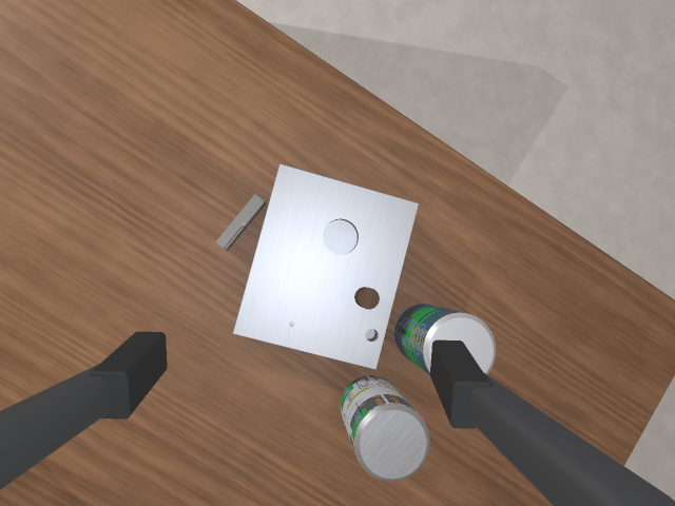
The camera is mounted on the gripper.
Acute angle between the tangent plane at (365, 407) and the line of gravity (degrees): 0
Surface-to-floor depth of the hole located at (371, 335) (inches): 0.7
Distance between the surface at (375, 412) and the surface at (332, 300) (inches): 4.8
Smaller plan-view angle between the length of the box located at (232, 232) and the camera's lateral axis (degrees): 52
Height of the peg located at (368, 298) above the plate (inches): 1.0
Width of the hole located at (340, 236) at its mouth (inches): 1.4
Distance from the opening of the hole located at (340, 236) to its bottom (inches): 0.4
